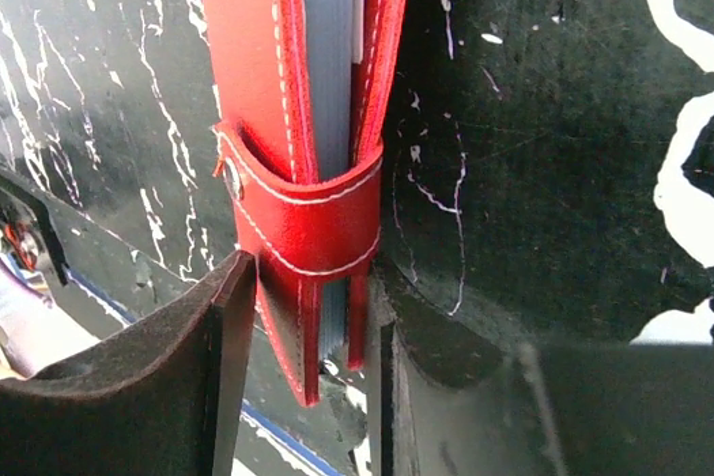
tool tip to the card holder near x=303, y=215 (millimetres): 49
